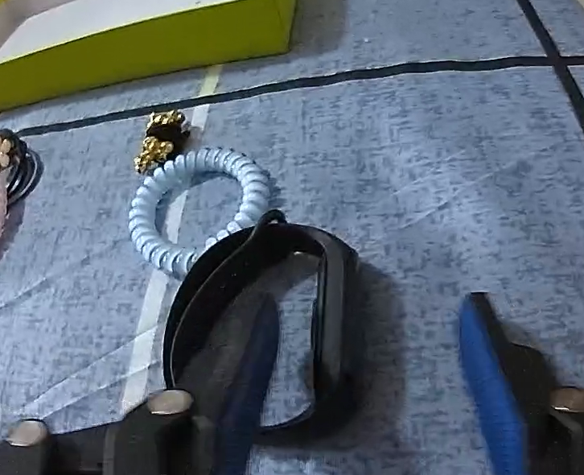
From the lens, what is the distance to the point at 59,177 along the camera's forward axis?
0.207 m

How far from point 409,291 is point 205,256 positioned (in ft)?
0.194

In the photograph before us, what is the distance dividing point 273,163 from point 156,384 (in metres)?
0.088

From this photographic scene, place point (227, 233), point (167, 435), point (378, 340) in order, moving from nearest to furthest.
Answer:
point (167, 435), point (378, 340), point (227, 233)

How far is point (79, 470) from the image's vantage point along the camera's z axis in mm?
71

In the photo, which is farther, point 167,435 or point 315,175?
point 315,175

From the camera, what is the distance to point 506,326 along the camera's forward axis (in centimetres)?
12.2

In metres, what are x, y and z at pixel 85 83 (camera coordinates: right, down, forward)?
(-0.113, -0.078, 0.240)

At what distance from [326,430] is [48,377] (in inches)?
3.69

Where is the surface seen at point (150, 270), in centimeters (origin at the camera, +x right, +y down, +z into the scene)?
(-4.9, 1.2, 16.5)

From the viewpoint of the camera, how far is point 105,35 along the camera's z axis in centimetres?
21.5

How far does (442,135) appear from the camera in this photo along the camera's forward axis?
0.543 ft

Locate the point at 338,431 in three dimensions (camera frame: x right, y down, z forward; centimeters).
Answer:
(1.0, 4.9, 11.9)

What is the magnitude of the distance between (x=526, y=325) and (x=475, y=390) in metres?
0.032

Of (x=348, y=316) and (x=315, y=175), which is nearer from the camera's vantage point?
(x=348, y=316)

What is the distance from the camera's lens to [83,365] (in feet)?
0.483

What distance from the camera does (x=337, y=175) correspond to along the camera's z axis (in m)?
0.168

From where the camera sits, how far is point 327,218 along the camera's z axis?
0.158 metres

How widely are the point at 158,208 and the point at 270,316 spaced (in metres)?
0.086

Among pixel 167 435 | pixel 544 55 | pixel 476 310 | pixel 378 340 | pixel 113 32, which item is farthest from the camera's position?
pixel 113 32

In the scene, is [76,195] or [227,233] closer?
[227,233]

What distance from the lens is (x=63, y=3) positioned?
34.5 cm

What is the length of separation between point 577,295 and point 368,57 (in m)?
0.134
